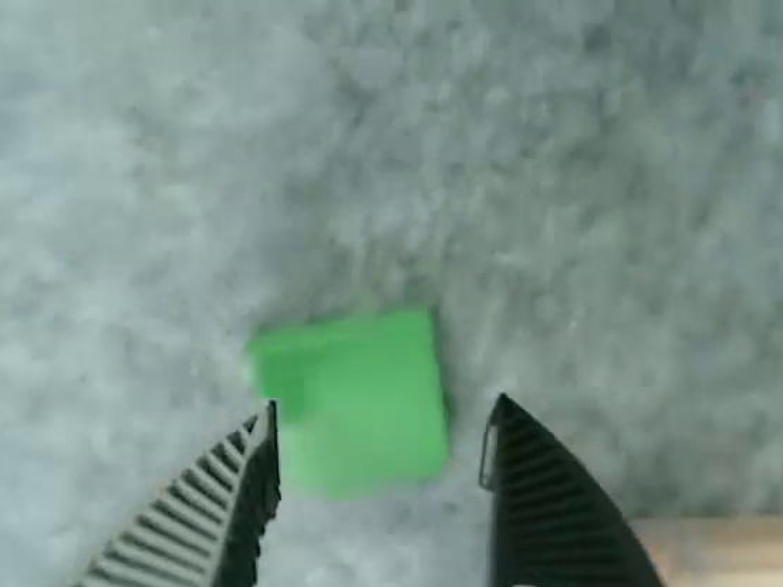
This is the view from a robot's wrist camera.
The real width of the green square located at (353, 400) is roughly 3.3 centimetres.
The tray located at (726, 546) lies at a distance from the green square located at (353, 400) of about 9.3 centimetres.
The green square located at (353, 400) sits 12.7 centimetres from the camera.
